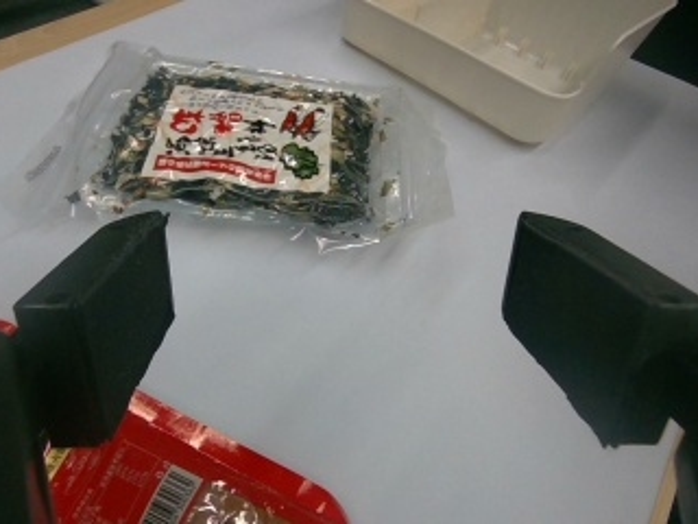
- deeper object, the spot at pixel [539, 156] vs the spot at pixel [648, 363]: The spot at pixel [539, 156].
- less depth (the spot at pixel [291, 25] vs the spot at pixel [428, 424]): The spot at pixel [428, 424].
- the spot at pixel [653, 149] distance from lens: 41.9 cm.
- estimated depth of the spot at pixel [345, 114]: 35.7 cm.
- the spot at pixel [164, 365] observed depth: 23.1 cm.
